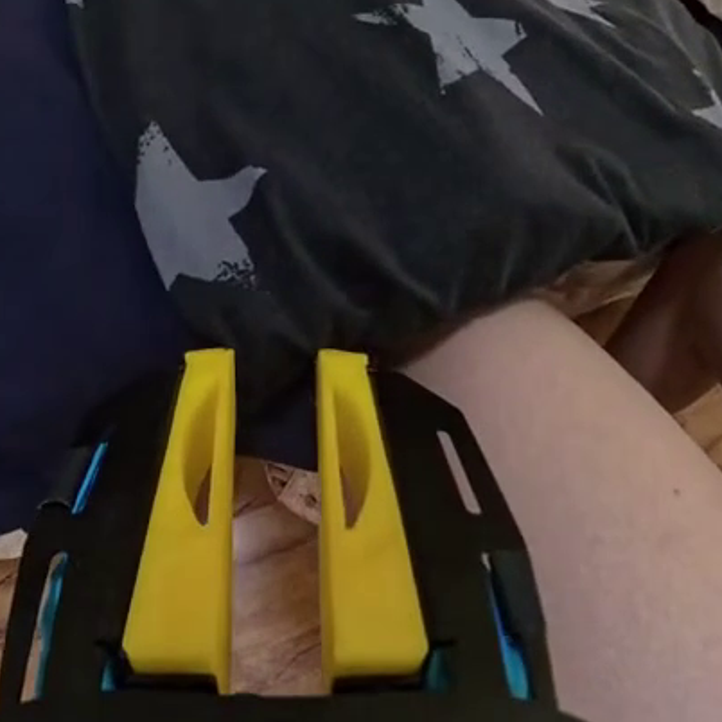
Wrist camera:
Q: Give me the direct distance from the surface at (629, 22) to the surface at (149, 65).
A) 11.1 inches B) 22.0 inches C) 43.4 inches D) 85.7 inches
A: A)
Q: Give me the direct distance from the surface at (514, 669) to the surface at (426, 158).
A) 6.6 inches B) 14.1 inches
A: A)
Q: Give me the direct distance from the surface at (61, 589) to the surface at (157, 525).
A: 0.7 inches.
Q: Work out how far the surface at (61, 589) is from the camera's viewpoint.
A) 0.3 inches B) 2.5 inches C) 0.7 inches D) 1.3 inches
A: B)
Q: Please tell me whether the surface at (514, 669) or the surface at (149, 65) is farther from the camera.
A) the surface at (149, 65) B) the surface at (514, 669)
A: A)
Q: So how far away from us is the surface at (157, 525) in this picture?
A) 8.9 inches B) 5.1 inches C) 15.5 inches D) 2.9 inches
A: D)
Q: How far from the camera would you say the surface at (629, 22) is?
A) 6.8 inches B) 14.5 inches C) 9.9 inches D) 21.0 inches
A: C)
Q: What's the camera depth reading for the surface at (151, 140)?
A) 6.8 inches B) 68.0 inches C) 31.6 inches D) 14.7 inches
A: A)
